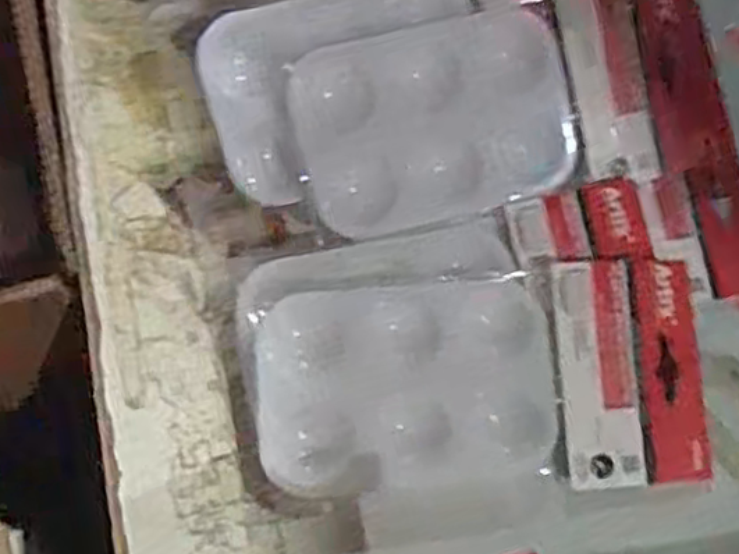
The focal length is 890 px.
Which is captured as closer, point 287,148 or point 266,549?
point 266,549

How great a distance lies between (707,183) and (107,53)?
32.2 centimetres

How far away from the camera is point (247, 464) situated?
1.286 ft

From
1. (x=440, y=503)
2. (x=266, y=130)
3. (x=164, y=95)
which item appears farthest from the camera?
(x=164, y=95)

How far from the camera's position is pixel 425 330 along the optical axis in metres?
0.39

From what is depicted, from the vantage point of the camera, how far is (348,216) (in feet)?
1.39

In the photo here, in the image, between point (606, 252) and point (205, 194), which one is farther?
point (205, 194)

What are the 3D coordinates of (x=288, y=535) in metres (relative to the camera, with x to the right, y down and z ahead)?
(-0.033, 0.108, 0.377)

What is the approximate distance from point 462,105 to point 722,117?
0.427ft

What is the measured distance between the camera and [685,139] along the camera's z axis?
16.50 inches

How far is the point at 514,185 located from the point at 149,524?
217mm

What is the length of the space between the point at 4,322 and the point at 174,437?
114 millimetres

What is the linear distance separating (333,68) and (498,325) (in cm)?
13.5

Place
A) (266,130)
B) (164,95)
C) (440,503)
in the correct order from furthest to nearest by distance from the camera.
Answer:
(164,95)
(266,130)
(440,503)

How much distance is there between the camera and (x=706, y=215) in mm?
419

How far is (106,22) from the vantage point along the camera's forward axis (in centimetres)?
51.4

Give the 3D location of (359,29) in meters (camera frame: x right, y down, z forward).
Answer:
(-0.004, -0.110, 0.403)

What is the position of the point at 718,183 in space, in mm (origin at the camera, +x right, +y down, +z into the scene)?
(172, -47, 421)

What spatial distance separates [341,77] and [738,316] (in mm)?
215

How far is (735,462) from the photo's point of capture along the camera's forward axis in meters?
0.37

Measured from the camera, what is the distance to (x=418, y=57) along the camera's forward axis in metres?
0.40

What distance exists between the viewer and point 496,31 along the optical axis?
405 mm
